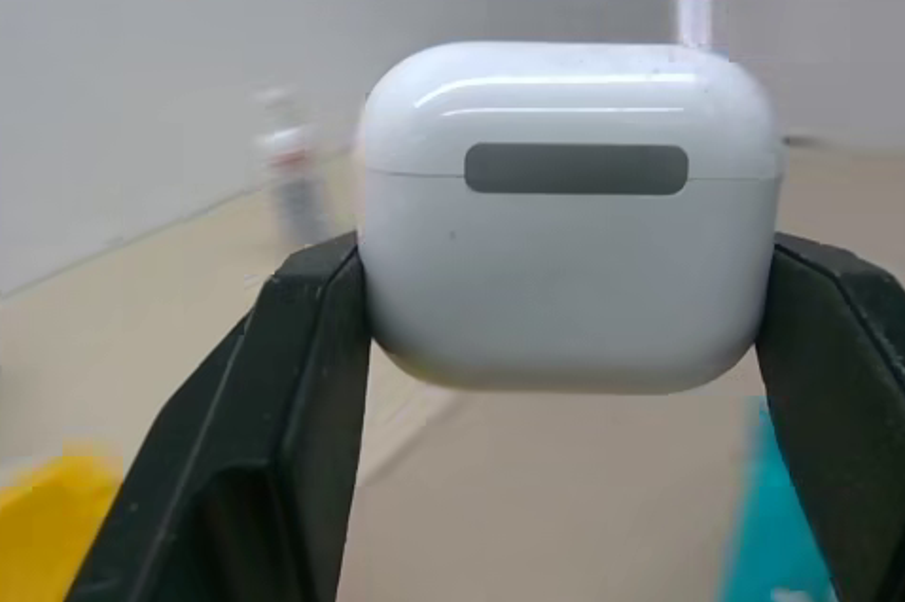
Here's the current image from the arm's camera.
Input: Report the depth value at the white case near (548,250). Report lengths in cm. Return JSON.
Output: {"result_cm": 8.3}
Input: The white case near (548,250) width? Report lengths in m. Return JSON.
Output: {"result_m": 0.047}
